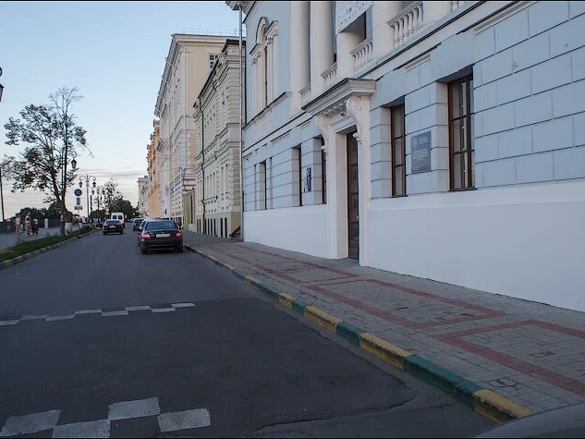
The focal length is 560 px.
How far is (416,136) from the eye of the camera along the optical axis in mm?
11482

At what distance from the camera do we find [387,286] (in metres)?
10.7

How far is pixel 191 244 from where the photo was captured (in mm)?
29982

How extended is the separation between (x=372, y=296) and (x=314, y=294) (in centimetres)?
116

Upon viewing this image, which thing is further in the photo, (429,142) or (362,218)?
(362,218)

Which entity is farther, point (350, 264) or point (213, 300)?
point (350, 264)

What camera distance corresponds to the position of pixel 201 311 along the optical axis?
9.56 meters

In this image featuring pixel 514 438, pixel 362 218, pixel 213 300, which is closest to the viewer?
pixel 514 438

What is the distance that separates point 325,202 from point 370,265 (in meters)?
4.31

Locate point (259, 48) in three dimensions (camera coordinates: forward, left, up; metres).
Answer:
(24.33, 1.42, 7.34)

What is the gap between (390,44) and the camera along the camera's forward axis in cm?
1257

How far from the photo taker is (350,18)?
45.9 ft

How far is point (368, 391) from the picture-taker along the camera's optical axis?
16.8 ft

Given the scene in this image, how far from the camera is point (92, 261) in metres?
21.6

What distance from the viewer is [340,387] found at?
5.25 m

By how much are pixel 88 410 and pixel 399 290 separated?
6.51 m

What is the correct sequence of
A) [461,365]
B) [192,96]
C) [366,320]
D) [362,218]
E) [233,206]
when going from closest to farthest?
[461,365] → [366,320] → [362,218] → [233,206] → [192,96]

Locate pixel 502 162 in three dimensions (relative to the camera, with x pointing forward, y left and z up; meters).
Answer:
(8.74, -3.31, 0.90)

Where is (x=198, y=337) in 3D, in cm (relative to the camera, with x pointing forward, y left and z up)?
(748, 123, -155)

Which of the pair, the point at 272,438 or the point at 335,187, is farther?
the point at 335,187

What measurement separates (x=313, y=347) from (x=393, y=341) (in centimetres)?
100

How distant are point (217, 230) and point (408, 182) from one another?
2668cm

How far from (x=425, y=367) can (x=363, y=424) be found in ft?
4.38
